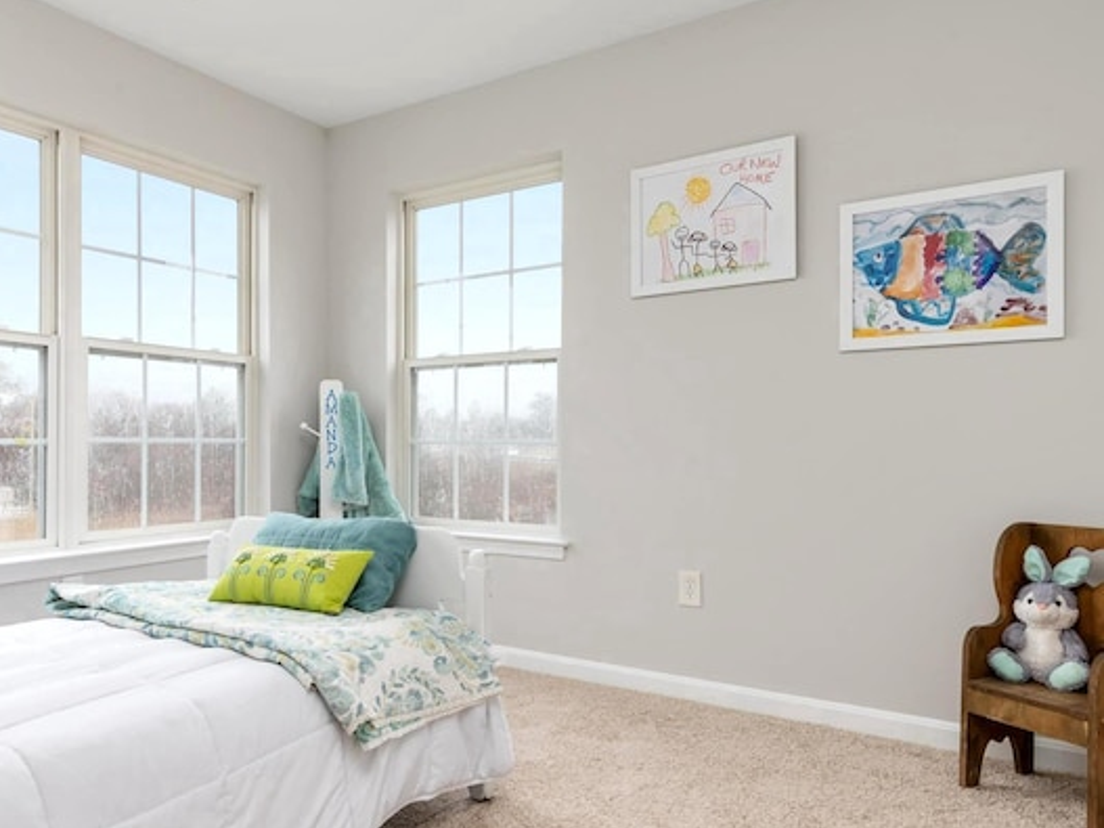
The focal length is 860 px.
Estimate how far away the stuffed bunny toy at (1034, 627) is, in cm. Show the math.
Edge pixels: (1039, 546), (1039, 684)
Real size ~ 37.7 cm
Size in pixels = 684 - 546 = 138 px
Distance from the camera = focal length * real size / size in pixels = 860 * 37.7 / 138 = 234.9 cm
